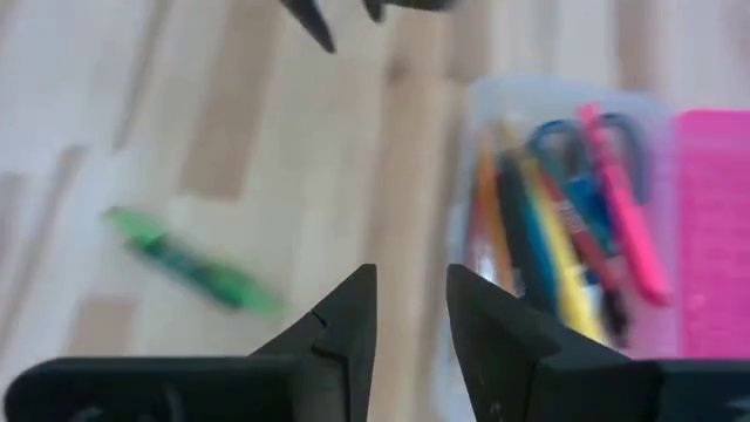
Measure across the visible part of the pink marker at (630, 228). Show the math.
Actual size: about 13.4 cm
Endpoints: (586, 106), (659, 305)
Size in the image = sqrt((659 - 586)^2 + (305 - 106)^2) = 212 px
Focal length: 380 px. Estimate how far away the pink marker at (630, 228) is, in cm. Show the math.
Depth = focal length * actual size / size in the image = 380 * 13.4 / 212 = 24.0 cm
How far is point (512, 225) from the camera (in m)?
0.247
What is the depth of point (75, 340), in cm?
23.9
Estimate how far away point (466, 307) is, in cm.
8.7
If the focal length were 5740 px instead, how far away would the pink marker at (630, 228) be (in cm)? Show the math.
Depth = focal length * actual size / size in the image = 5740 * 13.4 / 212 = 362.8 cm
